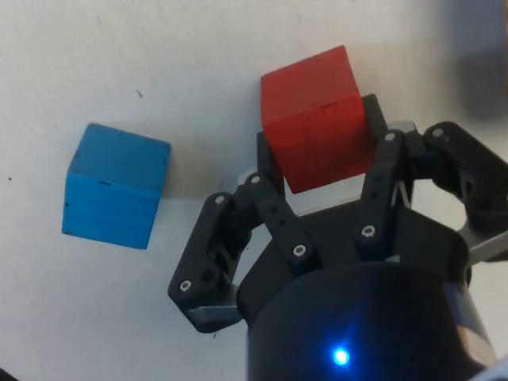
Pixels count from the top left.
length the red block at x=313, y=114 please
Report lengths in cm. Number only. 6.7
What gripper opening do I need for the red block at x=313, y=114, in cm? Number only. 4.6
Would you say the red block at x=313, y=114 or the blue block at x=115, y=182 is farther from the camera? blue block
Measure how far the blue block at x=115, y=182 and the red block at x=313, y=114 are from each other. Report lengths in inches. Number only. 4.4
